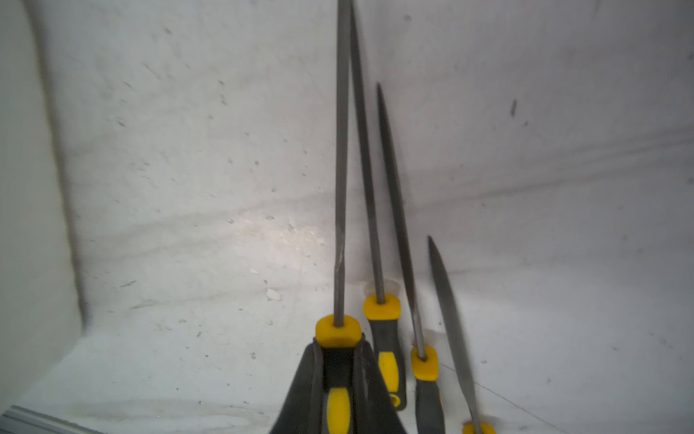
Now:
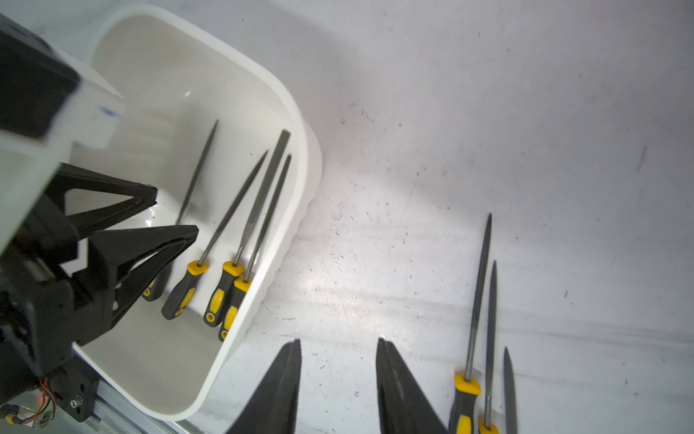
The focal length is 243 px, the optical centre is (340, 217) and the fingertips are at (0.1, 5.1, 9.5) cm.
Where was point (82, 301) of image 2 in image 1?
out of view
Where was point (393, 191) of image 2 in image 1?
[166, 2]
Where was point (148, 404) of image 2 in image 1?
out of view
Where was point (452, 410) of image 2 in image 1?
[372, 345]
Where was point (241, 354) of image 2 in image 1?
[100, 345]
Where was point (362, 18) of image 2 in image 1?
out of view
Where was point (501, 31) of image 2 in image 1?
out of view
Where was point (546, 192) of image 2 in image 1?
out of view
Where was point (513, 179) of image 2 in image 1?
out of view
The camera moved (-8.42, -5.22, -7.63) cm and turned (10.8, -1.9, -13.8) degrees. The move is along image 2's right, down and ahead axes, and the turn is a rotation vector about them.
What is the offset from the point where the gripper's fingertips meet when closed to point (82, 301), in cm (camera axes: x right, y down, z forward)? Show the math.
Match in image 1: out of view, so can't triangulate
Depth ≈ 11.7 cm
Right of the camera ≈ -12.4 cm
Down from the camera ≈ 3.8 cm
From the fingertips = (right, down, depth) − fingertips = (-12.4, 3.8, 11.7) − (0.1, 5.1, 9.5) = (-12.5, -1.3, 2.2) cm
Between the fingers? no
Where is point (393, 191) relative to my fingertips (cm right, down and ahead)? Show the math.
Match in image 1: (166, 2)
Lens distortion: small
Corrected for the turn = (166, 2) rotated by (-10.8, 1.9, 13.8) degrees = (243, 48)
Shift in x = 243 − 393 = -150 px
Pixels from centre = 243 − 340 = -97 px
Depth = (focal length × move right − pixels from centre × move ahead) / shift = (243 × (-8.42) − (-97) × (-7.63)) / (-150) = (-2046.06 − 740.11) / (-150) = -2786.17 / (-150) = 18.6 cm
Right of the camera ≈ 4.0 cm
Down from the camera ≈ -1.8 cm
From the fingertips = (right, down, depth) − fingertips = (4.0, -1.8, 18.6) − (0.1, 5.1, 9.5) = (3.9, -6.9, 9.1) cm
Between the fingers? no
